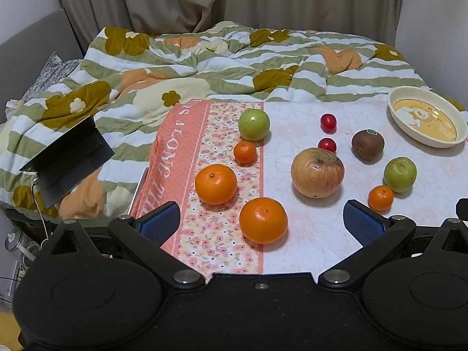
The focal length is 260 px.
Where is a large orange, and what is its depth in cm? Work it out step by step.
Position in the image: (215, 184)
Edge pixels: (194, 184), (237, 184)
Size in pixels = 237 - 194 = 43 px
Physical size: about 5.7 cm
Depth = focal length * physical size / size in pixels = 260 * 5.7 / 43 = 34.5 cm
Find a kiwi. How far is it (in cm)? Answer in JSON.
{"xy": [367, 143], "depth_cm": 38.7}
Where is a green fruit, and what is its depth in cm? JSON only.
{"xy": [399, 173], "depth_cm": 33.2}
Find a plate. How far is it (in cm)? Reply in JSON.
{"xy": [426, 116], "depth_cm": 48.8}
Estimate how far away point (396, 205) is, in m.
0.337
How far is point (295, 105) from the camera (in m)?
0.519
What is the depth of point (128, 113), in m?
0.796
